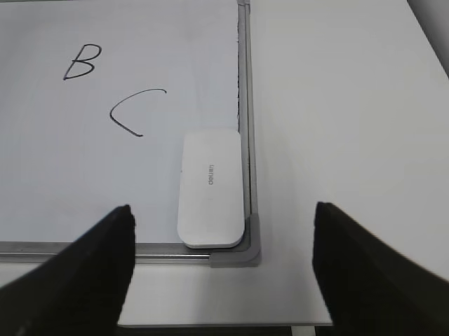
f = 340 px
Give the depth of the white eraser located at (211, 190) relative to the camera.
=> 33.6 cm
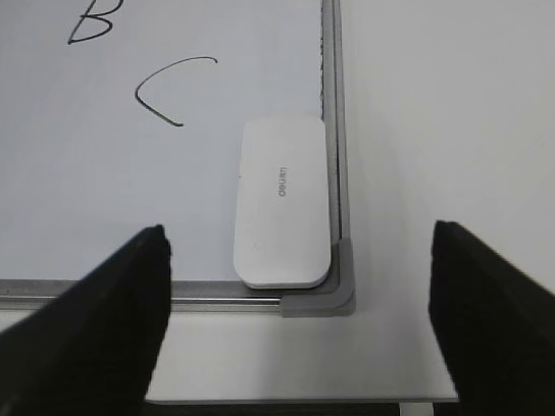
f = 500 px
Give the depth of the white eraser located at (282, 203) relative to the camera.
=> 33.6 cm
